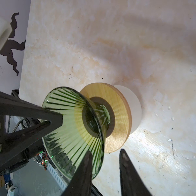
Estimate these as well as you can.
Question: How much left-right adjustment before the fingers are lined up with the green dripper @ (69, 140) in mm? Leave out the unit. Use signs: + is right.
Answer: -50

Question: How far ahead of the fingertips, along the gripper's axis, is the green dripper @ (69, 140) in mm? Leave out the unit.
Answer: 53

